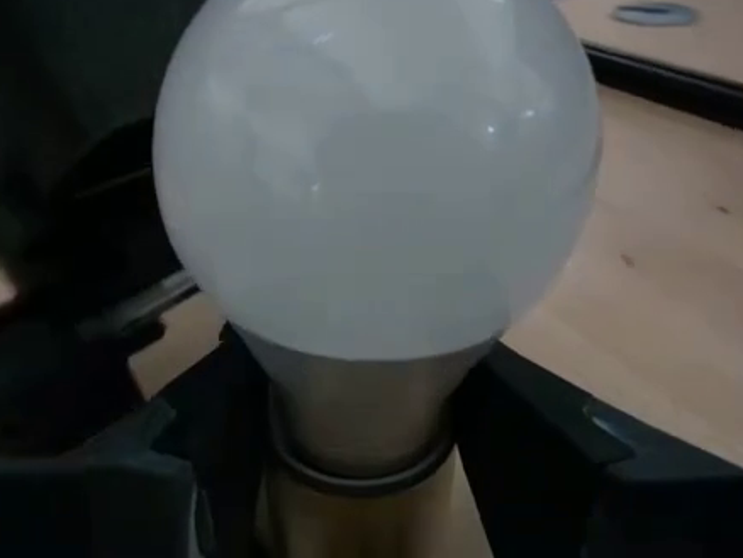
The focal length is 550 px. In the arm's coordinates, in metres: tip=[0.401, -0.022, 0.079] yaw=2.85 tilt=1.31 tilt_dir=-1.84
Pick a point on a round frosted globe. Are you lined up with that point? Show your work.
Round frosted globe: at (377, 161)
Spot straight below the gripper: below the picture
Offset right in the picture ~ 0.003 m
Offset up in the picture ~ -0.024 m (measured in the arm's xy plane; from this camera angle, the point appears above the landing spot)
Picture right, in the arm's axes = (cos(yaw), sin(yaw)) = (cos(2.85), sin(2.85)) = (-0.958, 0.287)
Picture up, in the arm's axes = (-sin(yaw), cos(yaw)) = (-0.287, -0.958)
Move = offset right * picture right + offset up * picture up = 0.003 * (-0.958, 0.287) + (-0.024) * (-0.287, -0.958) = (0.004, 0.024) m
Goal = tip + move = (0.401, -0.022) + (0.004, 0.024) = (0.405, 0.002) m
Distance to move = sqrt(0.004**2 + 0.024**2) = 0.024 m
Lined up (within 0.02 m)? 0.024 >= 0.02, so no
